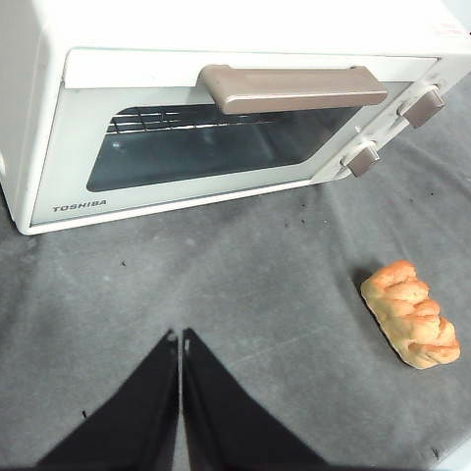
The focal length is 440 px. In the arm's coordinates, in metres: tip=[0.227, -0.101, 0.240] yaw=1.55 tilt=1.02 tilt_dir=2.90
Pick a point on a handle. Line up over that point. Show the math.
Handle: at (239, 90)
Going straight down, the gripper lands at: (72, 468)
Error right in the picture ≈ 0.039 m
Error up in the picture ≈ 0.155 m
Picture right, in the arm's axes = (cos(yaw), sin(yaw)) = (cos(1.55), sin(1.55)) = (0.021, 1.000)
Picture up, in the arm's axes = (-sin(yaw), cos(yaw)) = (-1.000, 0.021)
Move = error right × picture right + error up × picture up = 0.039 × (0.021, 1.000) + 0.155 × (-1.000, 0.021) = (-0.154, 0.042) m
Goal = tip + move = (0.227, -0.101) + (-0.154, 0.042) = (0.073, -0.059) m
Length of the move = √((-0.154)² + 0.042²) = 0.160 m
Lined up before moving (within 0.02 m)? 0.160 ≥ 0.02, so no
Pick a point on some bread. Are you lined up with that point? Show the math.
Bread: at (414, 328)
Going straight down, the gripper lands at: (72, 468)
Error right in the picture ≈ 0.289 m
Error up in the picture ≈ 0.124 m
Picture right, in the arm's axes = (cos(yaw), sin(yaw)) = (cos(1.55), sin(1.55)) = (0.021, 1.000)
Picture up, in the arm's axes = (-sin(yaw), cos(yaw)) = (-1.000, 0.021)
Move = error right × picture right + error up × picture up = 0.289 × (0.021, 1.000) + 0.124 × (-1.000, 0.021) = (-0.118, 0.292) m
Goal = tip + move = (0.227, -0.101) + (-0.118, 0.292) = (0.109, 0.191) m
Length of the move = √((-0.118)² + 0.292²) = 0.315 m
Lined up (within 0.02 m)? 0.315 ≥ 0.02, so no
